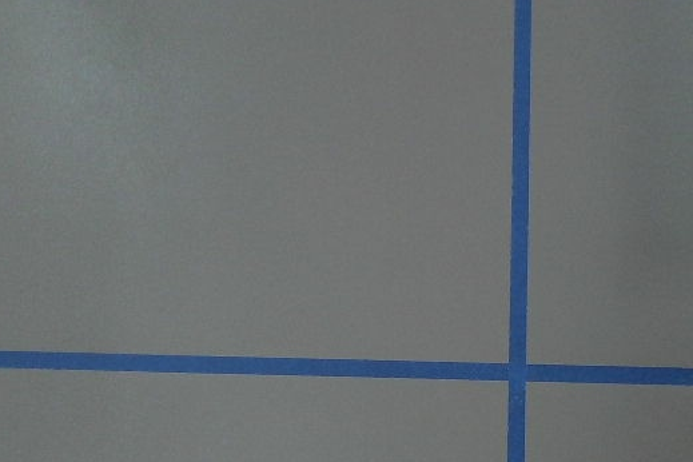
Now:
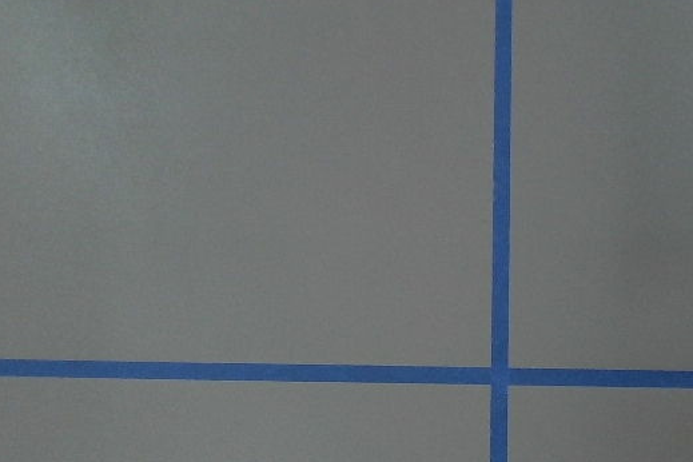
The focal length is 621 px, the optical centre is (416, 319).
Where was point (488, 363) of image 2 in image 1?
[505, 359]
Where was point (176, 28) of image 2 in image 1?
[194, 20]
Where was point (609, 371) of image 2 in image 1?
[627, 368]
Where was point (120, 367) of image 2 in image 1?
[136, 360]
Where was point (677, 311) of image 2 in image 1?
out of view
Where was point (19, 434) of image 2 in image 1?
[33, 427]
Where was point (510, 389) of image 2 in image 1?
[528, 385]
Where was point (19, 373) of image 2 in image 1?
[34, 365]
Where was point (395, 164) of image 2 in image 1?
[414, 159]
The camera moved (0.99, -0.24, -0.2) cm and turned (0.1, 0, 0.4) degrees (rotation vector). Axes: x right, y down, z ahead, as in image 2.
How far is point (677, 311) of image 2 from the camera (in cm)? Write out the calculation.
Match in image 1: out of view, so can't triangulate
Depth ≈ 35.5 cm
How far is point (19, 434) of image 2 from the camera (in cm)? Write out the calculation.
Match in image 1: (33, 427)
Lens distortion: small
Without the rotation = (33, 427) rotated by (-0.1, 0, -0.4) degrees = (34, 431)
Parallax in x = 34 − 19 = 15 px
Pixels from centre = 34 − 416 = -382 px
Depth = (focal length × move right − pixels from centre × move ahead) ÷ parallax = (621 × 0.99 − (-382) × (-0.2)) ÷ 15 = (614.79 − 76.4) ÷ 15 = 538.39 ÷ 15 = 35.9 cm
